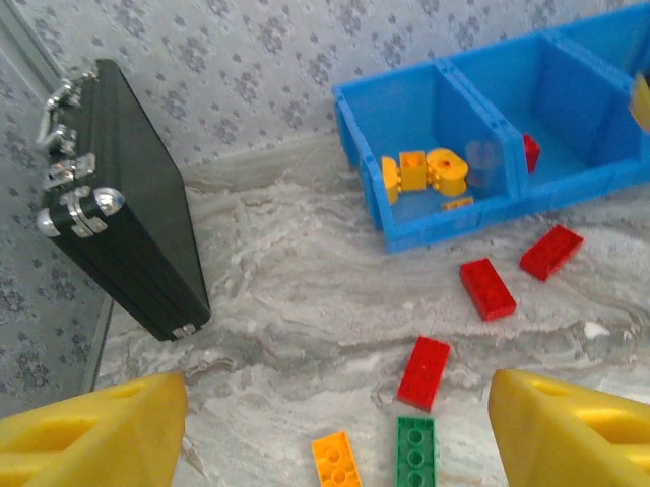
From the lens, point column 163, row 128 is about twenty-five inches away.
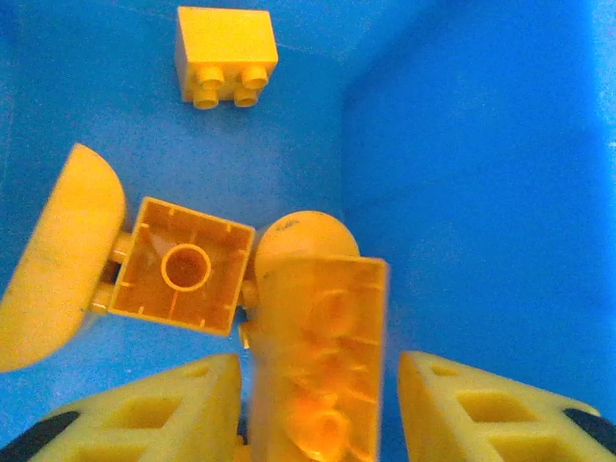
From the lens, point column 218, row 426 is about three inches away.
